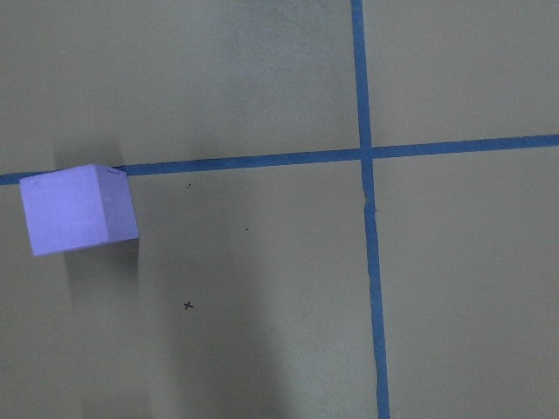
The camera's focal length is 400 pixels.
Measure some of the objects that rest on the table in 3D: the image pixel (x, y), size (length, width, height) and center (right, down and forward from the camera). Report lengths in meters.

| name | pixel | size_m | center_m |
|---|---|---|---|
| purple cube | [77, 208] | [0.063, 0.060, 0.058] | [-0.158, 0.001, 0.330] |

